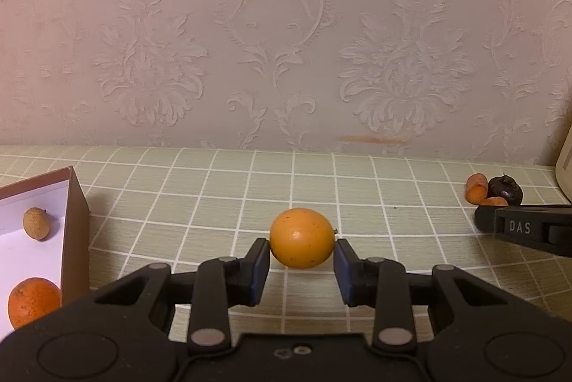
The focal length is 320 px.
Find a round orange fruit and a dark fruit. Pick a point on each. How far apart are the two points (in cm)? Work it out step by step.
Round orange fruit: at (302, 236), depth ≈ 14.5 cm
Dark fruit: at (501, 186), depth ≈ 25.0 cm
Offset in the image plane ≈ 18.1 cm
Depth offset = 25.0 - 14.5 = 10.5 cm
Distance = sqrt(offset in the image plane^2 + depth offset^2) = sqrt(18.1^2 + 10.5^2) = 20.9 cm
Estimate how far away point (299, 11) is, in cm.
26.1
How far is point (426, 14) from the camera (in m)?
0.26
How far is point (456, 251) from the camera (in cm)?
21.4
